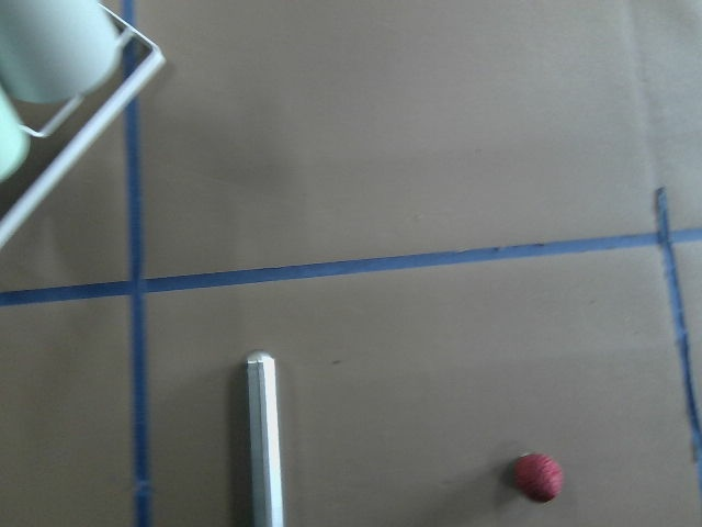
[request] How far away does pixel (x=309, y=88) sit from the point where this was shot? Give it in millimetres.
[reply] 391
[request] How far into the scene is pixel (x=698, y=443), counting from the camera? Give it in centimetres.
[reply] 38.2
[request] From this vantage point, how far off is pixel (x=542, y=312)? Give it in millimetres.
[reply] 384
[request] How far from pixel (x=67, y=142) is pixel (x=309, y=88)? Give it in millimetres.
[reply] 180
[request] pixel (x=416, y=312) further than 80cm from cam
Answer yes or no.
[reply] No
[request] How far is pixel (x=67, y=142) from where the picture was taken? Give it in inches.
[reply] 14.4
